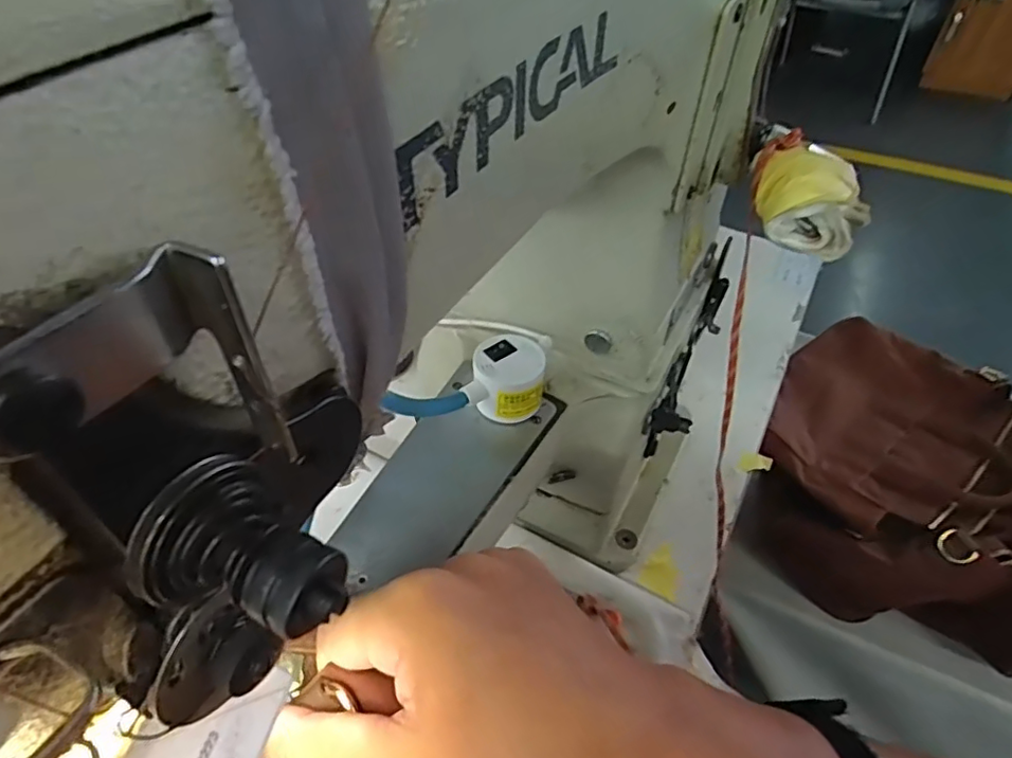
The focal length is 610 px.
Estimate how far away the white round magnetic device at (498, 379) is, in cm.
31.6
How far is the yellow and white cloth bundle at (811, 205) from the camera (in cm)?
25.0
